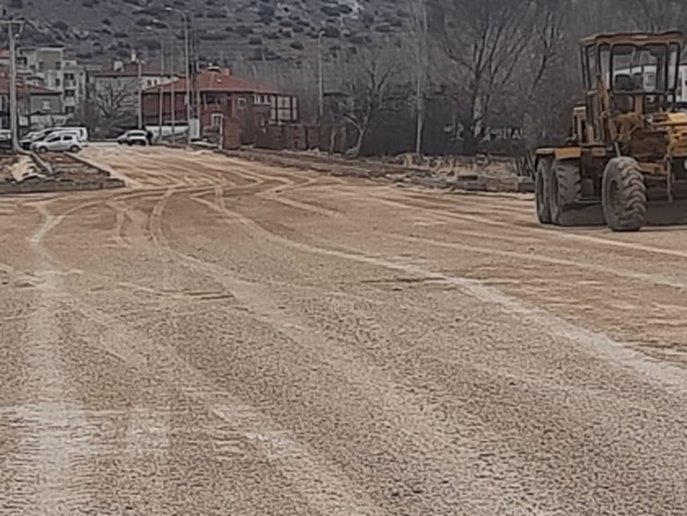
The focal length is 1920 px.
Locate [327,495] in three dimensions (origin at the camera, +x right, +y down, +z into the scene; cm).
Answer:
(-8, 112, 902)

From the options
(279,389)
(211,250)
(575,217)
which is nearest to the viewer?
(279,389)

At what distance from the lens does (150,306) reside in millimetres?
18391

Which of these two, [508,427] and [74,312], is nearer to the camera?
[508,427]

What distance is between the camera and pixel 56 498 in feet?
29.8

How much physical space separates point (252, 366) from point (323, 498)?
4.72 m

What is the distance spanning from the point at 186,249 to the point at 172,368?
44.6 ft

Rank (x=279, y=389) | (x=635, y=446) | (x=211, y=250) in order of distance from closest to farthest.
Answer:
1. (x=635, y=446)
2. (x=279, y=389)
3. (x=211, y=250)

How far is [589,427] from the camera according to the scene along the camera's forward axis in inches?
423

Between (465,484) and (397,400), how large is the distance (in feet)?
8.82

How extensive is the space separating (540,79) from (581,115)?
44.5 meters

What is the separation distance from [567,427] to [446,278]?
33.2ft

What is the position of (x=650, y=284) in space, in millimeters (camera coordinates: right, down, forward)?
(3125, 272, 19439)

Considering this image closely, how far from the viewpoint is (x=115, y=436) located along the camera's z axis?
35.5ft

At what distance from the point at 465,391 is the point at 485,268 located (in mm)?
10120

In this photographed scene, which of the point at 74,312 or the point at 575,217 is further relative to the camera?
the point at 575,217

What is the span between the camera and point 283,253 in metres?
25.4

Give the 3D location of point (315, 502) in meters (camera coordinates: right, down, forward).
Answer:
(-0.13, 1.13, 8.88)

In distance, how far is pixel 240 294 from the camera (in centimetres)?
1928

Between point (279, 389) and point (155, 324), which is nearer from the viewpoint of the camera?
point (279, 389)

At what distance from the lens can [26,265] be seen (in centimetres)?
2492

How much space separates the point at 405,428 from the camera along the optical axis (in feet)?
35.7

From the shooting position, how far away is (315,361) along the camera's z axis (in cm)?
1382
